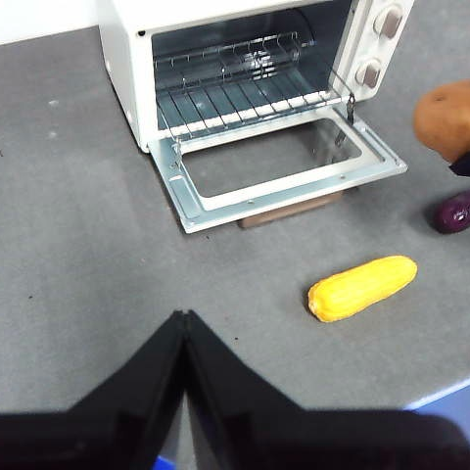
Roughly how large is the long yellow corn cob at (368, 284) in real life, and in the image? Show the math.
Physical span ≈ 12.8 cm
Edges: (310, 309), (415, 265)
Span in the image = √((415 - 310)² + (309 - 265)²) = 114 px
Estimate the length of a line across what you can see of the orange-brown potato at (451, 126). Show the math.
Physical span ≈ 6.5 cm
Edges: (451, 83), (451, 162)
Span in the image = 162 - 83 = 79 px
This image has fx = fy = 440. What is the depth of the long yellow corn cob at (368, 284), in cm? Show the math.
Depth = focal length × physical span / span in the image = 440 × 12.8 / 114 = 49.4 cm
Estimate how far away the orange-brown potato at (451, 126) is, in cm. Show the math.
Depth = focal length × physical span / span in the image = 440 × 6.5 / 79 = 36.2 cm
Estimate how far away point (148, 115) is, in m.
0.554
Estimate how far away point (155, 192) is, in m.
0.592
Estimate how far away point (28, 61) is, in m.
0.762
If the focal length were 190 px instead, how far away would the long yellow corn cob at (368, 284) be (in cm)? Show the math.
Depth = focal length × physical span / span in the image = 190 × 12.8 / 114 = 21.3 cm
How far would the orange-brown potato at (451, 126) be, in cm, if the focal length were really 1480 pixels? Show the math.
Depth = focal length × physical span / span in the image = 1480 × 6.5 / 79 = 121.8 cm
